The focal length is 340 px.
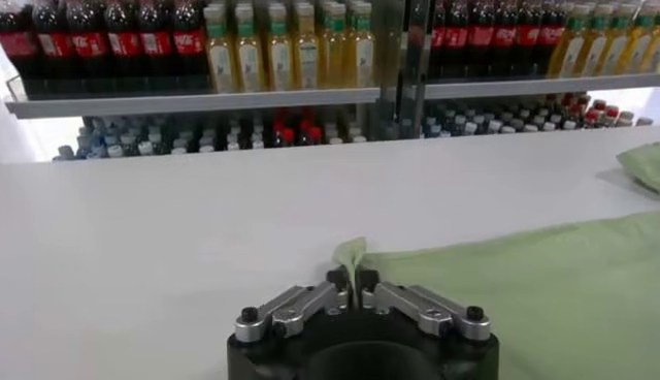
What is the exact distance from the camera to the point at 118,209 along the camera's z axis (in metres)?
0.287

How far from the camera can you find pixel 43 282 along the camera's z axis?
21.8 cm

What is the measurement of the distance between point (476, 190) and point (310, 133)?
27.27 inches

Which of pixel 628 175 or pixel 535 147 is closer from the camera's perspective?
pixel 628 175

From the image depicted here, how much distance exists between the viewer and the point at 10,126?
135.7 centimetres

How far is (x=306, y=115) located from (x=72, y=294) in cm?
88.8

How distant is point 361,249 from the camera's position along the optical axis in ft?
0.811

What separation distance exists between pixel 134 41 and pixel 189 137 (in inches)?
11.63

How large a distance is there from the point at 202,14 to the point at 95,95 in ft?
1.061

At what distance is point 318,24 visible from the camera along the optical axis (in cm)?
86.9

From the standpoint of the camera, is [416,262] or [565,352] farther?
[416,262]

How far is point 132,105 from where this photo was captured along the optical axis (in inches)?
32.35

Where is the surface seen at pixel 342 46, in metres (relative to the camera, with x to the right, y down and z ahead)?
(0.033, -0.379, 0.868)

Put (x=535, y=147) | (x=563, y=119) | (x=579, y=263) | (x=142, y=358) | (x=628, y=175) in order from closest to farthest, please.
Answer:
(x=142, y=358) → (x=579, y=263) → (x=628, y=175) → (x=535, y=147) → (x=563, y=119)

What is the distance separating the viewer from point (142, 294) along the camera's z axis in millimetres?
210

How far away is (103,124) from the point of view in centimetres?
104.0

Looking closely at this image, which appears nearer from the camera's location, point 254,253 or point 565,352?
point 565,352

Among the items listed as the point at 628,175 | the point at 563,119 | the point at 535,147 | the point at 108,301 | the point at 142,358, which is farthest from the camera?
the point at 563,119

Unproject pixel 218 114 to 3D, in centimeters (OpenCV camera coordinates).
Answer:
(-36.4, -26.3, 110.3)

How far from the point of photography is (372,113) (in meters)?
0.974

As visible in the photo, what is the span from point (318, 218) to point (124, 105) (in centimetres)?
76.5

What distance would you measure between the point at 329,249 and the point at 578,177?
278mm

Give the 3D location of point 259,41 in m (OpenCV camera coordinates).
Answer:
(-0.175, -0.378, 0.837)
